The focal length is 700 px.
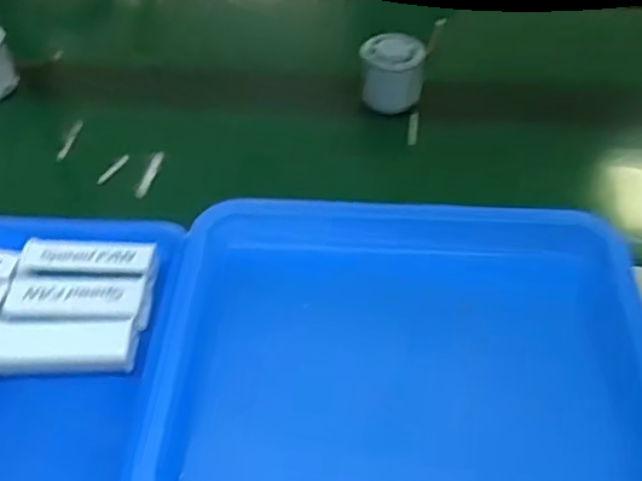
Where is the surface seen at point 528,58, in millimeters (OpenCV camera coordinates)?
(261, -228, 885)

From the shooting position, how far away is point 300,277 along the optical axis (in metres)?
0.520

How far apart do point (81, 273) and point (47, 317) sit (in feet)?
0.140

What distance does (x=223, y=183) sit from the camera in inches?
37.07

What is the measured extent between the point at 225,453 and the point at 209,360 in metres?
0.064

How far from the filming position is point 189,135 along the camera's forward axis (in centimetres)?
93.8

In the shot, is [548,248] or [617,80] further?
[617,80]

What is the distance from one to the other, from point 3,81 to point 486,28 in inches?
23.11

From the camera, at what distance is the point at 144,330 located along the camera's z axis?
520 mm

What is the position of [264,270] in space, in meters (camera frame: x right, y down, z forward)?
(-0.042, 0.022, 0.518)

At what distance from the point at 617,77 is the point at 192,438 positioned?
656 millimetres

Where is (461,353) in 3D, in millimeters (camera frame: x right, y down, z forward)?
(99, 80, 497)

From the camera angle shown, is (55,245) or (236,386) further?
(55,245)

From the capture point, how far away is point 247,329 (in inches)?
19.93

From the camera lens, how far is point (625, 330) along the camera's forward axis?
0.473m

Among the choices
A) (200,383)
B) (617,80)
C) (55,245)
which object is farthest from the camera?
(617,80)

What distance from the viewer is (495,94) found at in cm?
88.2

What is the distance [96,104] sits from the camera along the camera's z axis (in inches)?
36.29

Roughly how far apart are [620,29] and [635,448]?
1.937ft

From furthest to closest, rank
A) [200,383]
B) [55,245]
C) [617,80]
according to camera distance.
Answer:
[617,80]
[55,245]
[200,383]

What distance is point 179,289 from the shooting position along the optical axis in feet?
1.669

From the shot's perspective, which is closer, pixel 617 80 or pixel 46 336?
pixel 46 336

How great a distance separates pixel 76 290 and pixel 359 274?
21.2 cm
